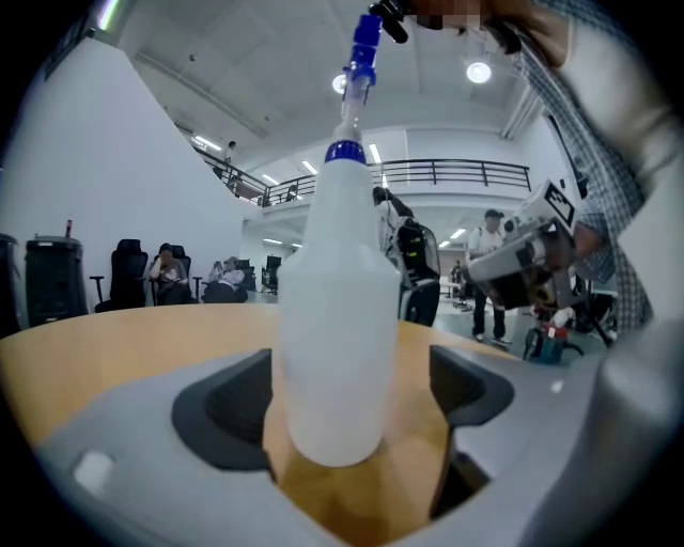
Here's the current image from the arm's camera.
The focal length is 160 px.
what depth is the spot at pixel [412, 172] at
(Unit: meters)
approx. 3.09 metres

Say the depth of the spot at pixel [216, 205]. (Unit: meters)
approx. 1.95 metres

What's the camera depth reading for the spot at pixel [290, 189]? (Unit: meters)
approx. 4.17 metres

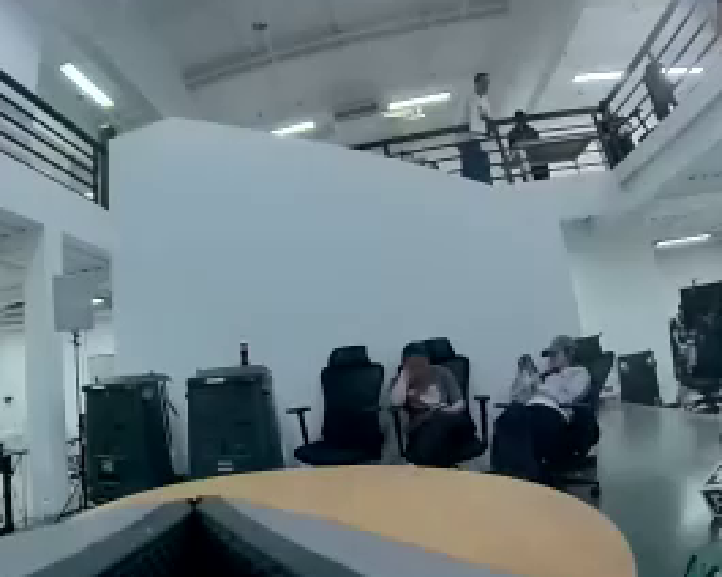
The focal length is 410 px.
what depth is the table near [510, 537] at
(Unit: meters)
approx. 0.61 metres

Say the depth of the spot at pixel [322, 129]. (Unit: meters)
approx. 6.36 metres

What's the camera depth reading for the spot at pixel [380, 268]? (Unit: meters)
approx. 3.03 metres

